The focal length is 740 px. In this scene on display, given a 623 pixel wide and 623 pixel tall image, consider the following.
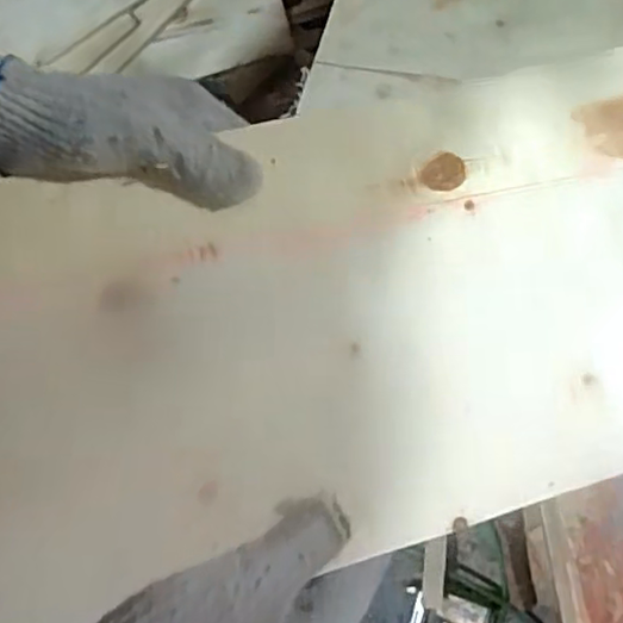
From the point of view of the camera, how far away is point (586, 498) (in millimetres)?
499

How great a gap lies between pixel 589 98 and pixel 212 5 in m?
1.016

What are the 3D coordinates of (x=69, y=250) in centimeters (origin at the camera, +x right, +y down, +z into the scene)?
(-12.0, -3.5, 41.2)

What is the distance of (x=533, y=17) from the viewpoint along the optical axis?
19.61 inches

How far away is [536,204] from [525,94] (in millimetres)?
68

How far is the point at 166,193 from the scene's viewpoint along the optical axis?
1.360ft

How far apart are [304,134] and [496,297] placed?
0.143 meters

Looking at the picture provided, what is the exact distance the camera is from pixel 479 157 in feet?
1.386

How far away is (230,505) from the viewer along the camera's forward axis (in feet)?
1.304

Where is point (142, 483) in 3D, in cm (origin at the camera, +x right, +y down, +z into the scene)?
(-7.5, 7.6, 39.8)

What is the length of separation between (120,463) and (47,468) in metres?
0.031

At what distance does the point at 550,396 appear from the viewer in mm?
412

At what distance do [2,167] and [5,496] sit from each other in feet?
0.516

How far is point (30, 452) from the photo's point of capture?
15.57 inches

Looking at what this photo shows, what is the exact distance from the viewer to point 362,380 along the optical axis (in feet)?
1.341

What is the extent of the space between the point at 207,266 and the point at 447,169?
0.143 metres

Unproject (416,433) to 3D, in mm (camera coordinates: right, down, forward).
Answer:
(57, 60, 405)

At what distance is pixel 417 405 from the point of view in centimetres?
40.6
